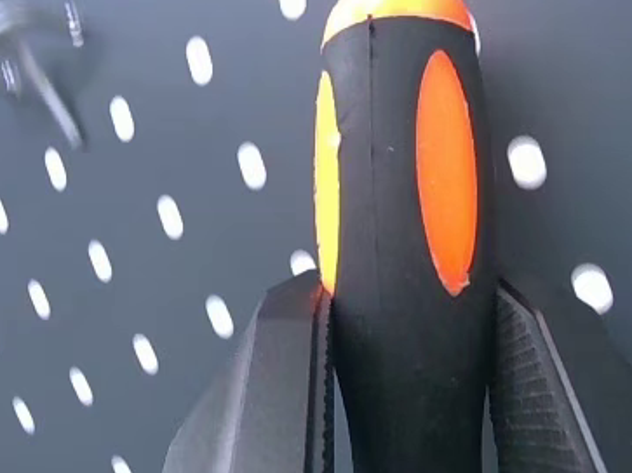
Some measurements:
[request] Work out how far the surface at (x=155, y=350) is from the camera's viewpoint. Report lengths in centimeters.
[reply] 15.4 centimeters
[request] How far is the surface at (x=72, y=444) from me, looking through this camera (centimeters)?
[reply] 17.0 centimeters
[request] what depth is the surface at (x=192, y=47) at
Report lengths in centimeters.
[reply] 13.8 centimeters
